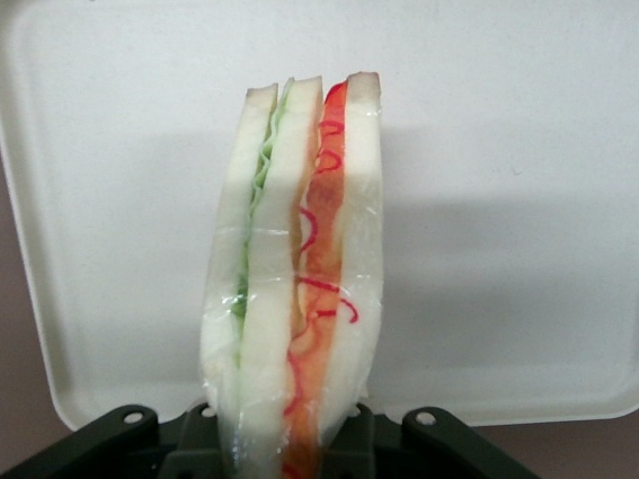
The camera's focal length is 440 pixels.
Quick one: depth of the tray near (x=527, y=96)? [centimeters] Answer in a sentence.
Looking through the camera, the tray near (x=527, y=96) is about 23.7 cm away.
Work out how far the point at (x=301, y=417) is from the camera's viewpoint. [centimeters] Answer in a sentence.
The range from the camera to the point at (x=301, y=417) is 10.1 cm.
I'm wondering how far the point at (x=177, y=117) is from the tray near (x=527, y=96). [centimeters] Answer in a sentence.
The distance from the tray near (x=527, y=96) to the point at (x=177, y=117) is 19.3 cm.
Tell me the depth offset from the point at (x=300, y=126) to the point at (x=177, y=117). [centimeters] Answer in a sentence.
The distance from the camera to the point at (x=177, y=117) minus the distance to the point at (x=300, y=126) comes out to 10.4 cm.
What's the front-to-back distance from the point at (x=223, y=424) to the point at (x=228, y=151), relative to the camera? [centimeters] Answer in a sentence.
Behind the point at (x=223, y=424), at a greater camera distance, sits the point at (x=228, y=151), by 13.7 cm.
Depth to the point at (x=358, y=59), please. [centimeters] Answer in a sentence.
Looking through the camera, the point at (x=358, y=59) is about 23.2 cm away.
Find the distance between the point at (x=608, y=136) and the camera. [centimeters] Answer in a sentence.
From where the picture was taken, the point at (x=608, y=136) is about 24.2 cm away.
